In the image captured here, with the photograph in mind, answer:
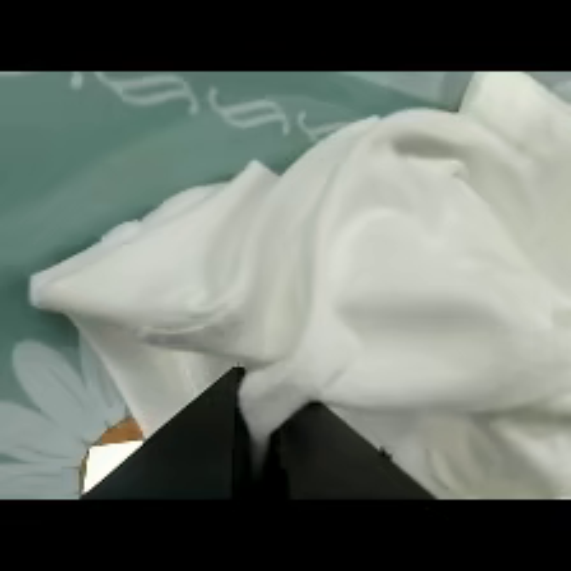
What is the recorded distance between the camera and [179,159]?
18.3cm

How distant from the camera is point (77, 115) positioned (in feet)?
0.53

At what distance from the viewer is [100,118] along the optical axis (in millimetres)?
165

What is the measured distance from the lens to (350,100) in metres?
0.21

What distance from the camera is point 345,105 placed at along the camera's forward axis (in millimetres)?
214

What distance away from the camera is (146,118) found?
0.567 feet

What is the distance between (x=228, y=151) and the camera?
0.19 metres

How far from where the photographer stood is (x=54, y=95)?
15.6cm

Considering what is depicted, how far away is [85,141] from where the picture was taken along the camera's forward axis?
0.541 ft
